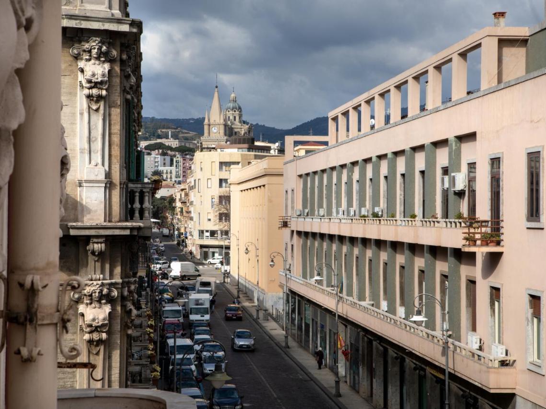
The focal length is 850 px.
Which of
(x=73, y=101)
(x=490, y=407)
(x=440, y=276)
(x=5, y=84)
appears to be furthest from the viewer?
(x=440, y=276)

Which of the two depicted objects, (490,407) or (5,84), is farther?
(490,407)

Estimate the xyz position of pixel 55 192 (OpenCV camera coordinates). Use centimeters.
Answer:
(-170, -9, 668)

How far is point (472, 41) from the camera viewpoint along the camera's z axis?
30.2 m

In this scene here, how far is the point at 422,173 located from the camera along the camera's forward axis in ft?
116

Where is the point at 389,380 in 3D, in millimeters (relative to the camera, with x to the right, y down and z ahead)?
(5299, 8005, 38892)

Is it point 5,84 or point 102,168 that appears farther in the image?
point 102,168

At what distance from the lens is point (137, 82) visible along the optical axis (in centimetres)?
3720

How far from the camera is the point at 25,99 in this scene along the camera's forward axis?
6.43 m

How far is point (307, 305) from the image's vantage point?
58.9 metres

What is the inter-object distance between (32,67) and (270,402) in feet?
121

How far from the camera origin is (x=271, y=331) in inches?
2702

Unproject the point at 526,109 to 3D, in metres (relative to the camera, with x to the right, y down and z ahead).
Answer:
(7.19, -2.70, 24.36)

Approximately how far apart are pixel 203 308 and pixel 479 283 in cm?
4518

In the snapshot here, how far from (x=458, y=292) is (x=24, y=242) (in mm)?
25324

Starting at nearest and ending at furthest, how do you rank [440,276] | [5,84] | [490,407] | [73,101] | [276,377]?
[5,84] < [73,101] < [490,407] < [440,276] < [276,377]

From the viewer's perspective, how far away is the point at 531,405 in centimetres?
2393

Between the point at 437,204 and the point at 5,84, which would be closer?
the point at 5,84

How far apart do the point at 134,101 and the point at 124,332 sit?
29.0ft

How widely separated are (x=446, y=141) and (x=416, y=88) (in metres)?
6.83

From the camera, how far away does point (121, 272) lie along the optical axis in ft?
76.3

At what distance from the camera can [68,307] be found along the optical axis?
21.9 ft

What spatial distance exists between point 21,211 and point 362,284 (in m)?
37.9
